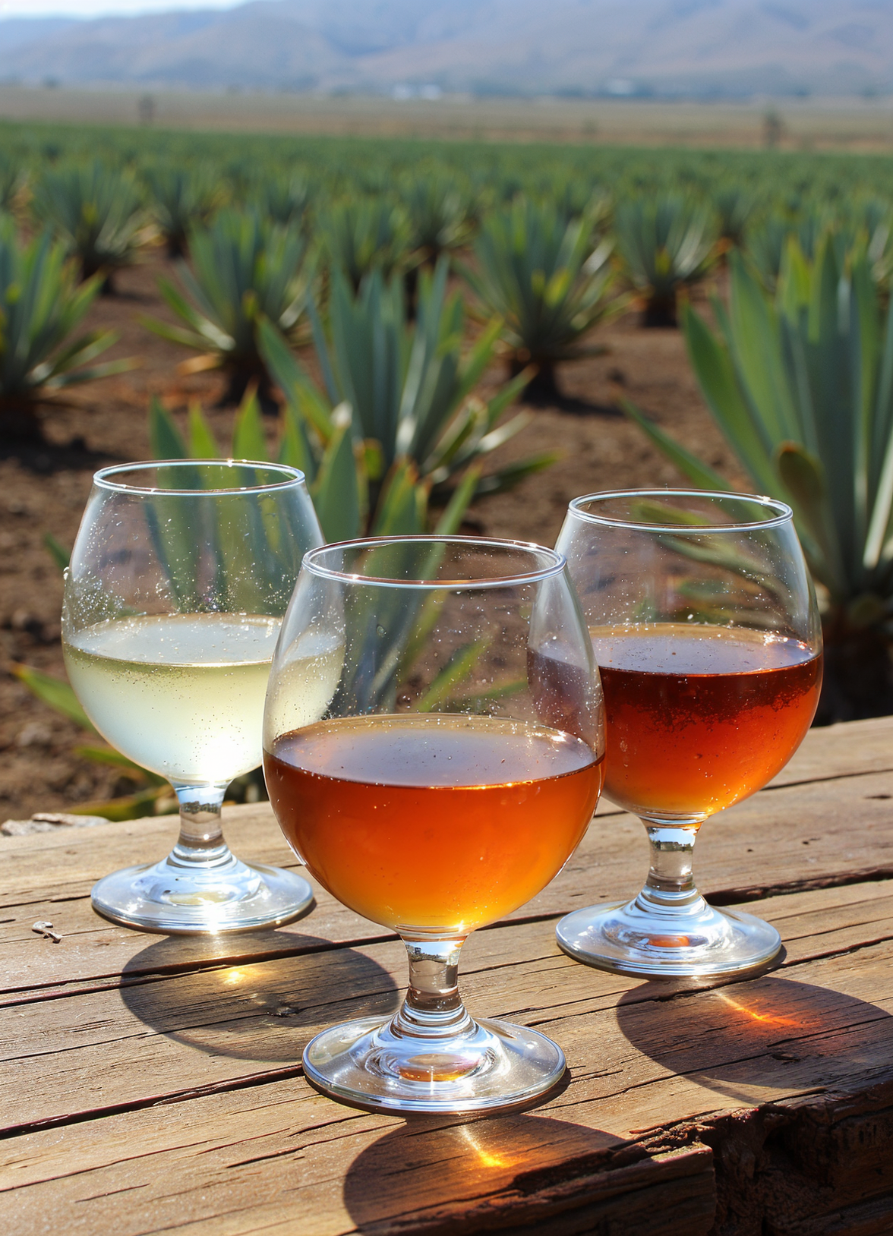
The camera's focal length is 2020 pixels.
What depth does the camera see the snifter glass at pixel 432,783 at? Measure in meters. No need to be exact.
Approx. 0.46 m
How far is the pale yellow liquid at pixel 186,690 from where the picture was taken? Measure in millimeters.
Approx. 569 mm
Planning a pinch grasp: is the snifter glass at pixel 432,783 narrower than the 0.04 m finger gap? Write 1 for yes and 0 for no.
0
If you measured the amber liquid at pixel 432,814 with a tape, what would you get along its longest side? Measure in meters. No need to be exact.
Approx. 0.07 m
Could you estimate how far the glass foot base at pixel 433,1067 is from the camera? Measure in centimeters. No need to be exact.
Approx. 50 cm
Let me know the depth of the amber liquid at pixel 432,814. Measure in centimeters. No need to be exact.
Approx. 46 cm
